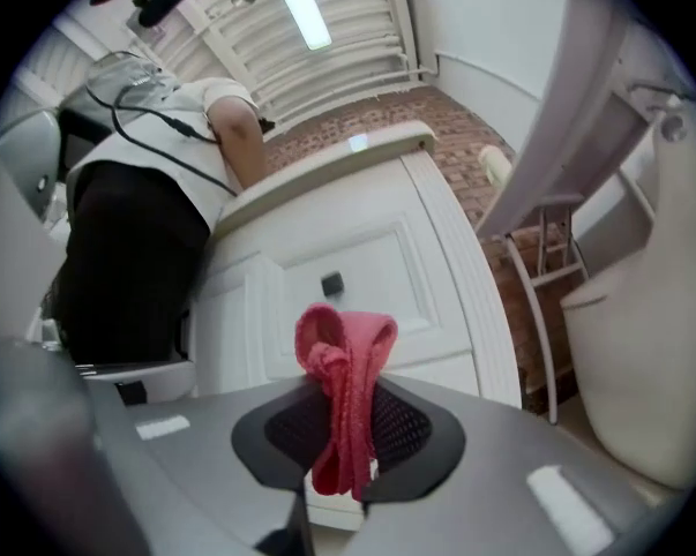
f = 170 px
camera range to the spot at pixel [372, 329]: 85 mm.
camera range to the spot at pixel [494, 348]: 149 mm.
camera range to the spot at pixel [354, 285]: 229 mm.
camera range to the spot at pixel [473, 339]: 161 mm.
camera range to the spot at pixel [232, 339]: 273 mm.
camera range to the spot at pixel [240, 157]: 369 mm.
